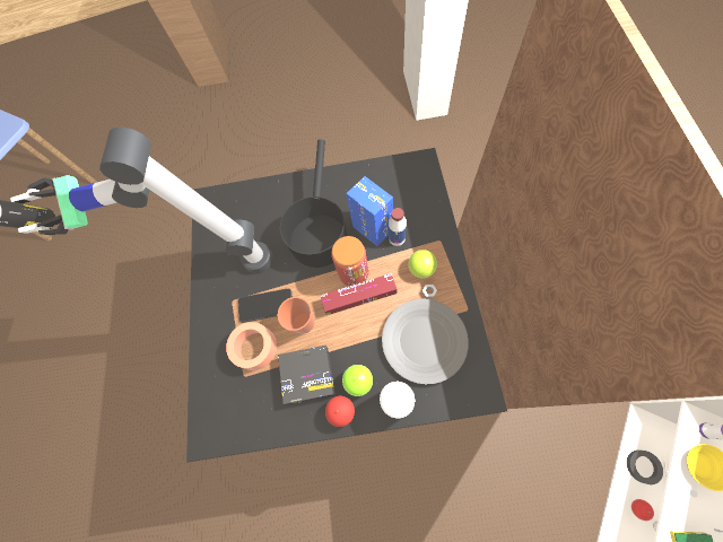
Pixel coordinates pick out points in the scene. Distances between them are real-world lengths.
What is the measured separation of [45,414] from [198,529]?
879 mm

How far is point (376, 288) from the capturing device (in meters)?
0.954

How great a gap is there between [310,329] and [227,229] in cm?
31.2

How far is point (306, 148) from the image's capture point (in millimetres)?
2102

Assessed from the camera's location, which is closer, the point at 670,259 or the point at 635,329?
the point at 670,259

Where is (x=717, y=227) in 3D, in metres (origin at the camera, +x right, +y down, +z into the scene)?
(0.440, -0.054, 0.464)

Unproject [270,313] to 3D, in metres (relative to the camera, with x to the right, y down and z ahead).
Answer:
(-0.239, 0.111, 0.985)

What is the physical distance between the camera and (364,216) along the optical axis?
0.933m

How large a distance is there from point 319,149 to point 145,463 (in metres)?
1.489

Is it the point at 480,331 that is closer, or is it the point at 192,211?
the point at 192,211

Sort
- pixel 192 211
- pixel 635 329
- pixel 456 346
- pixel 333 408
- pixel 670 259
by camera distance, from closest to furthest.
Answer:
pixel 670 259 → pixel 635 329 → pixel 192 211 → pixel 333 408 → pixel 456 346

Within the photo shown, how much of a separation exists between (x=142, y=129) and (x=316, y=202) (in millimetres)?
1827

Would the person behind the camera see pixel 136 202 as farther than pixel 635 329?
Yes

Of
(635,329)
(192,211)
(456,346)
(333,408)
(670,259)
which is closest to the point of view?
(670,259)

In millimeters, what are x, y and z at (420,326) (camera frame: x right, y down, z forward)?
(149, 141, 946)

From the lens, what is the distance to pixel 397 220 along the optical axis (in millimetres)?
919

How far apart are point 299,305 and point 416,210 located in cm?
42.5

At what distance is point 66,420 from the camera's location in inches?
65.39

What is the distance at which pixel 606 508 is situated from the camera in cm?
138.5

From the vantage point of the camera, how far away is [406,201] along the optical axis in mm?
1085

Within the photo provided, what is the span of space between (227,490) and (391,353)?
1092 millimetres

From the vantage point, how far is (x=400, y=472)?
1487 mm

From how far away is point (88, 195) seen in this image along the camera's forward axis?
766 mm
